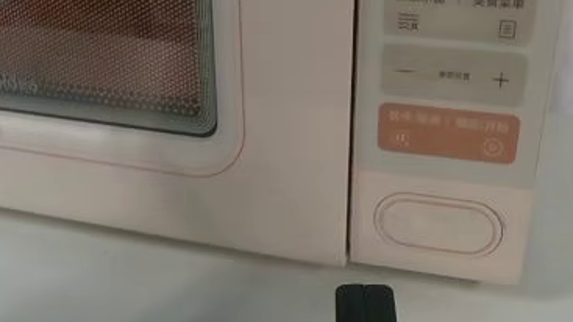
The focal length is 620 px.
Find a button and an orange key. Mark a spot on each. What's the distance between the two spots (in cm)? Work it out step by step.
Button: pixel (439, 224), depth ≈ 27.8 cm
Orange key: pixel (448, 133), depth ≈ 26.0 cm
Gap in the image plane ≈ 4.2 cm
Depth gap = 27.8 − 26.0 = 1.8 cm
Total distance = √(gap in the image plane² + depth gap²) = √(4.2² + 1.8²) = 4.6 cm
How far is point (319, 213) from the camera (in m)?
0.291
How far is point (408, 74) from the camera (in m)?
0.255
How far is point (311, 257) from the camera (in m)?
0.302
